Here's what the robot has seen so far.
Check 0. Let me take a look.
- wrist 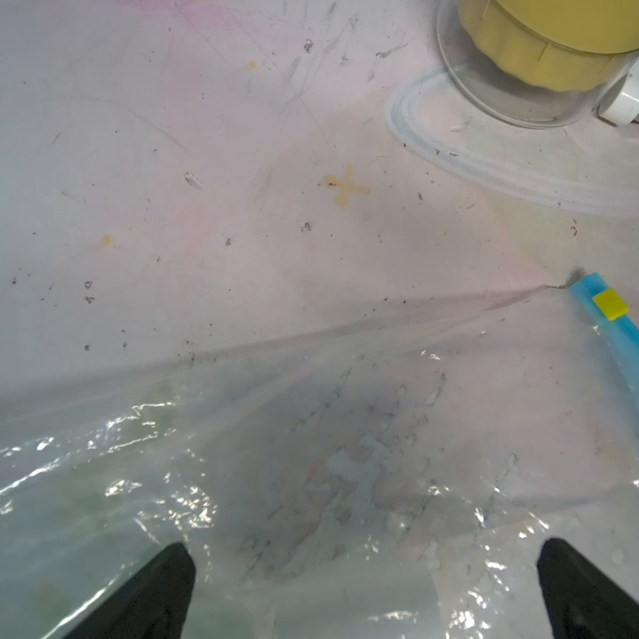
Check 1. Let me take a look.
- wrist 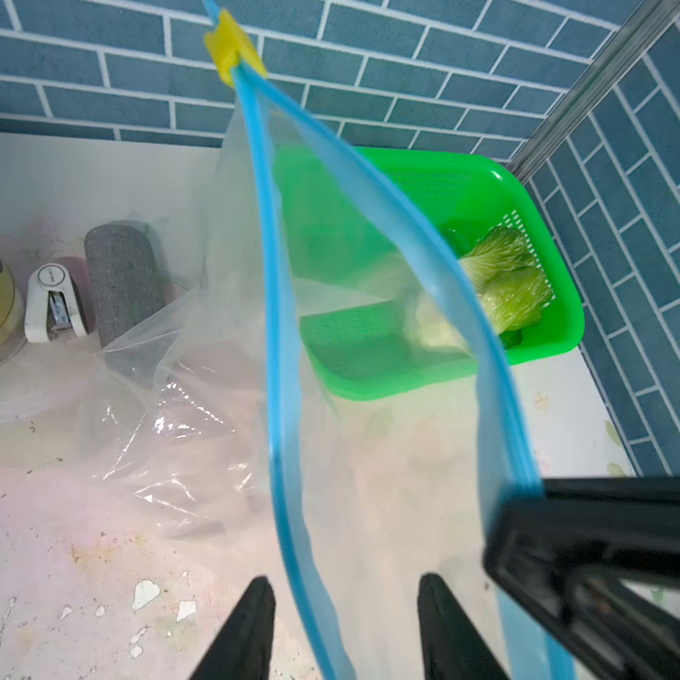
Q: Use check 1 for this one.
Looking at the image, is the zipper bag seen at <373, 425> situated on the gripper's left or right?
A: right
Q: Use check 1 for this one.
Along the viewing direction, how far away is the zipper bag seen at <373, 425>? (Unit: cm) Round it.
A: I'd estimate 43 cm.
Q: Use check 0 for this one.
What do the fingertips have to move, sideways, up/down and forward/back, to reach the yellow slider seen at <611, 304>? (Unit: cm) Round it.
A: Go 12 cm to the right, 2 cm up and 10 cm forward.
